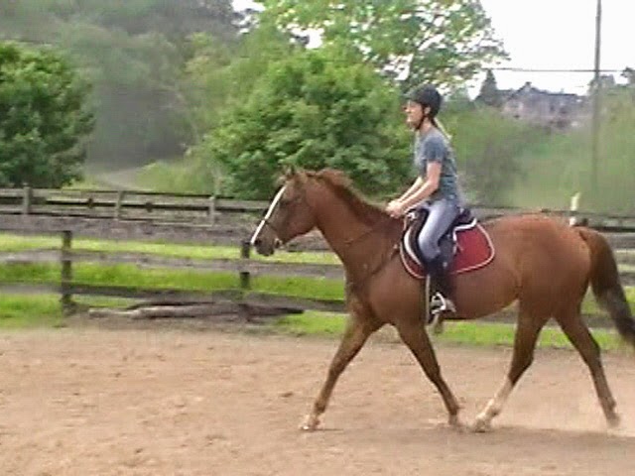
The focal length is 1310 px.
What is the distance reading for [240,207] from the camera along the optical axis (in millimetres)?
20952

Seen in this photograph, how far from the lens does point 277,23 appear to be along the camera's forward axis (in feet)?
162

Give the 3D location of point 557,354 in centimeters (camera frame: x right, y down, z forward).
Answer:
(242, 118, 1331)

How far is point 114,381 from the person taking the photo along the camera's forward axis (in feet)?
35.0

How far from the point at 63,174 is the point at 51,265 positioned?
50.3 ft

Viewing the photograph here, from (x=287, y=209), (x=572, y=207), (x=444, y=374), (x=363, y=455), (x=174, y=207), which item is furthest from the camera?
(x=174, y=207)

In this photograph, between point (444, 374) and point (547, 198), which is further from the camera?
point (547, 198)

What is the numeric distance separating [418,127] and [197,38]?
4819 centimetres

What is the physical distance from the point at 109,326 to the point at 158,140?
45.7 meters

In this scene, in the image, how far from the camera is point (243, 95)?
130ft

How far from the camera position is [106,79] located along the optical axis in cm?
5892

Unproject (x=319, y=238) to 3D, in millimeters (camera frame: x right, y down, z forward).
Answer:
(28, 6, 14940)

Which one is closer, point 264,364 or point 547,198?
point 264,364

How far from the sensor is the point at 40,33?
63.7 meters

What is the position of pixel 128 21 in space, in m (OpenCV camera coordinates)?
(-9.60, -11.01, 66.54)

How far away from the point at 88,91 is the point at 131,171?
22.6 meters

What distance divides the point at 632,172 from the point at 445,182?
102 feet

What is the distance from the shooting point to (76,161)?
3263 cm

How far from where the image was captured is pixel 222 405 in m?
9.54

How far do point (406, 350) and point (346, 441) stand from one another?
534cm

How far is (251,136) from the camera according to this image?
91.6ft

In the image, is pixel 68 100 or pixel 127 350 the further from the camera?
pixel 68 100

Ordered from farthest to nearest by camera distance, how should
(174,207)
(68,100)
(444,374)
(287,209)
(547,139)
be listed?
(547,139) > (68,100) > (174,207) > (444,374) > (287,209)
